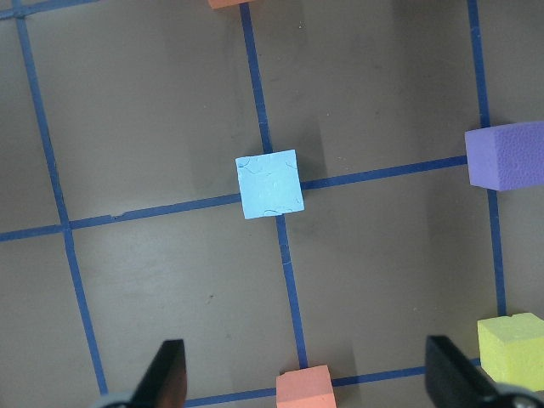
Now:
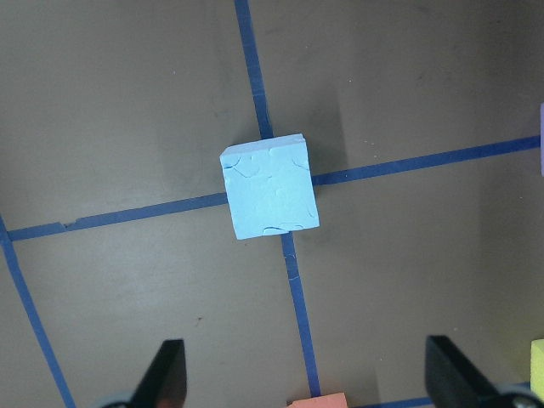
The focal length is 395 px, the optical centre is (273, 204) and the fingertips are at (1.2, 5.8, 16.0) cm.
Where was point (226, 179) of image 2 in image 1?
[239, 175]
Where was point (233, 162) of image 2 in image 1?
[244, 163]
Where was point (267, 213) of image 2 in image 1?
[267, 200]
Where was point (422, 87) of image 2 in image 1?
[378, 119]
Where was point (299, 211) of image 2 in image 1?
[290, 198]
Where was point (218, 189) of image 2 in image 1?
[231, 191]
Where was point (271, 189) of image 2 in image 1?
[270, 182]
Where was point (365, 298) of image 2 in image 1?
[342, 281]
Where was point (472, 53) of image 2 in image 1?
[412, 97]
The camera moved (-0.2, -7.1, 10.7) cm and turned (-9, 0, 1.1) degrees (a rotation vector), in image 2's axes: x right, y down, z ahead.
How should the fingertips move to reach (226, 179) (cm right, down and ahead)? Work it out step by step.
In image 1: (239, 175)
Lens distortion: small
Without the rotation = (239, 175) rotated by (9, 0, -1.1) degrees = (237, 112)
Parallax in y = 112 - 179 = -67 px
Pixels from centre = 112 - 204 = -92 px
Depth = (focal length * move down - pixels from centre * move ahead) / parallax = (395 * (-7.1) - (-92) * 10.7) / (-67) = (-2804.5 - (-984.4)) / (-67) = -1820.1 / (-67) = 27.2 cm
Right of the camera = (x - centre x) * depth / focal length = (226 - 273) * 27.2 / 395 = -3.2 cm
Down from the camera = (y - centre y) * depth / focal length = (179 - 204) * 27.2 / 395 = -1.7 cm
From the fingertips = (right, down, depth) - fingertips = (-3.2, -1.7, 27.2) - (1.2, 5.8, 16.0) = (-4.4, -7.5, 11.2) cm
Would the fingertips close on that exact spot? no
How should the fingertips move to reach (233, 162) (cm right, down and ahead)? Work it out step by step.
In image 1: (244, 163)
Lens distortion: small
Without the rotation = (244, 163) rotated by (9, 0, -1.1) degrees = (242, 99)
Parallax in y = 99 - 162 = -63 px
Pixels from centre = 99 - 204 = -105 px
Depth = (focal length * move down - pixels from centre * move ahead) / parallax = (395 * (-7.1) - (-105) * 10.7) / (-63) = (-2804.5 - (-1123.5)) / (-63) = -1681 / (-63) = 26.7 cm
Right of the camera = (x - centre x) * depth / focal length = (233 - 273) * 26.7 / 395 = -2.7 cm
Down from the camera = (y - centre y) * depth / focal length = (162 - 204) * 26.7 / 395 = -2.8 cm
From the fingertips = (right, down, depth) - fingertips = (-2.7, -2.8, 26.7) - (1.2, 5.8, 16.0) = (-3.9, -8.6, 10.7) cm
Would the fingertips close on that exact spot? no
